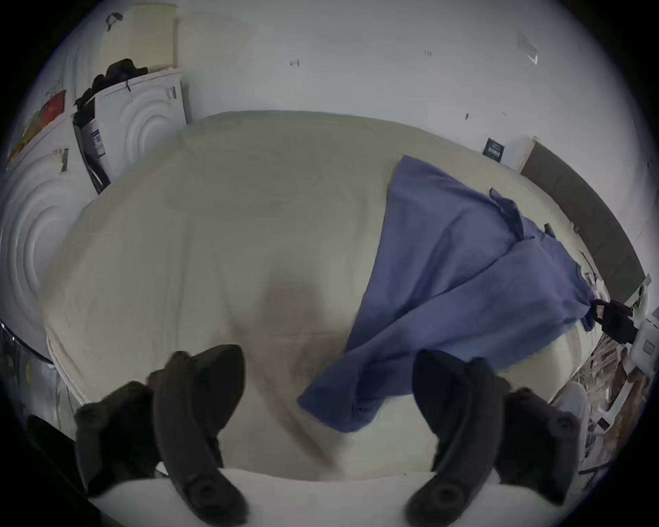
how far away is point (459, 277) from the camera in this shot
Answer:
About 192 mm.
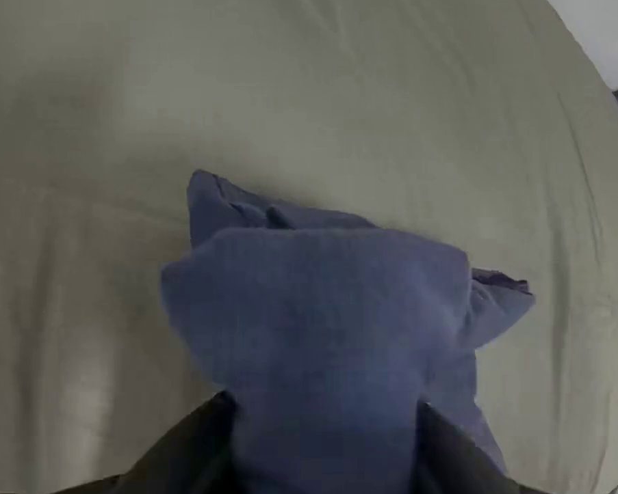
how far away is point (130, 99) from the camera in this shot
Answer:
About 150 mm.
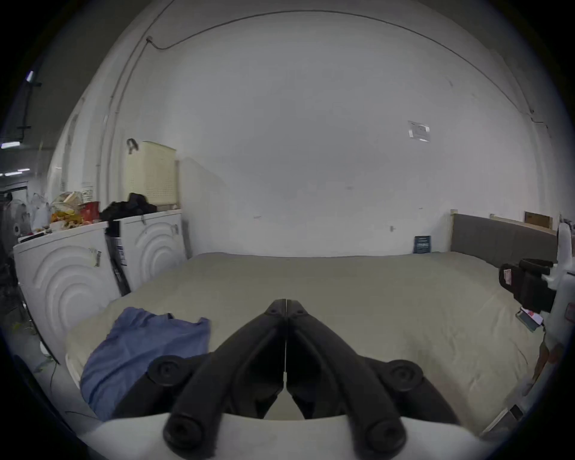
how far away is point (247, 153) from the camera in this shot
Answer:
About 1116 mm.
